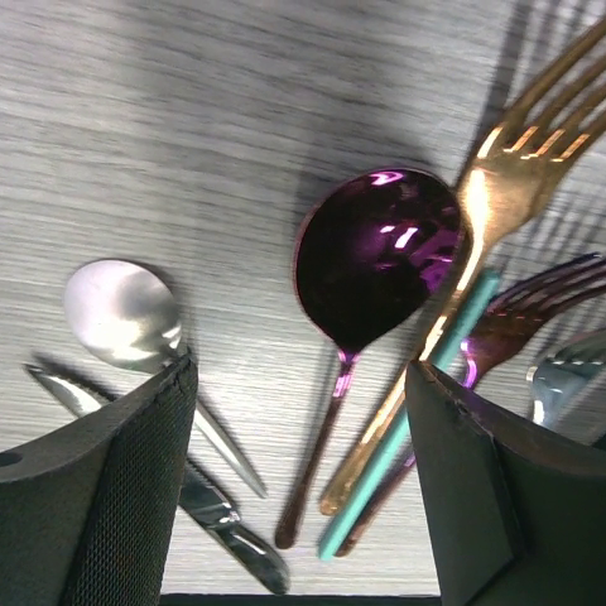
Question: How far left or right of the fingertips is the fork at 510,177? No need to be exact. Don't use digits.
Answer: right by five centimetres

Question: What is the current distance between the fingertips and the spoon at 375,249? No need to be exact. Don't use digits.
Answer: five centimetres

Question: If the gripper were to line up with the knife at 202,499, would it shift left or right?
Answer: left

